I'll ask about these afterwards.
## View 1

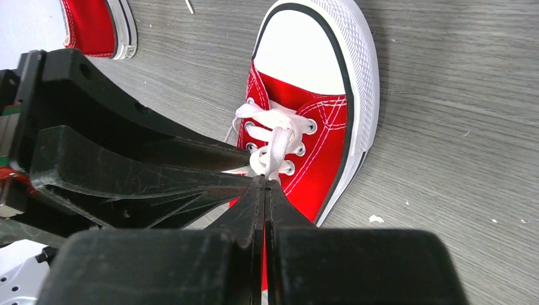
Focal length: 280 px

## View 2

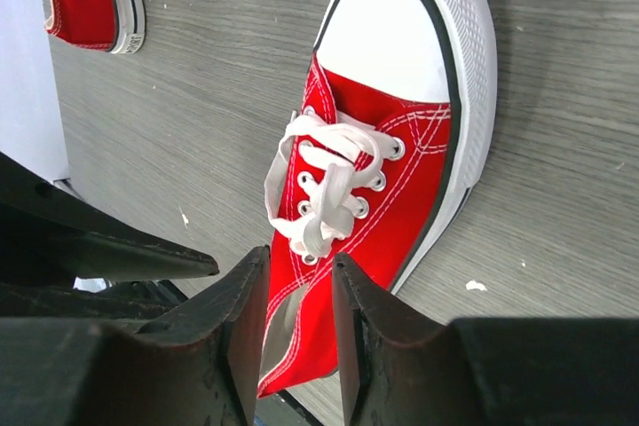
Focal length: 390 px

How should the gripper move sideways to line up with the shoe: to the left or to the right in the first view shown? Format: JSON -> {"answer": "left"}
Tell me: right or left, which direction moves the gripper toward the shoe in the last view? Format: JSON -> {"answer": "left"}
